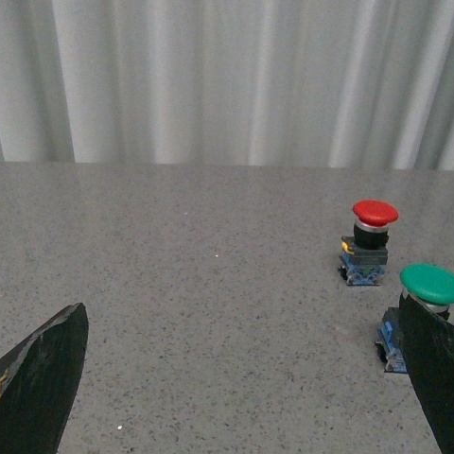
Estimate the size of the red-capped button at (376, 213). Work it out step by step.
Actual span ≈ 3.7 cm
Edge pixels: (355, 213), (397, 213)
Apparent span = 397 - 355 = 42 px
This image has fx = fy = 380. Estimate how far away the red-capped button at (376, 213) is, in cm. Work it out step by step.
Distance = focal length × actual span / apparent span = 380 × 3.7 / 42 = 33.5 cm
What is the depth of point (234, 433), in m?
0.23
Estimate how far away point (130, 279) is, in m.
0.37
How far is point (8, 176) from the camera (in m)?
0.61
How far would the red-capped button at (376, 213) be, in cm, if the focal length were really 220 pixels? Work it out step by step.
Distance = focal length × actual span / apparent span = 220 × 3.7 / 42 = 19.4 cm
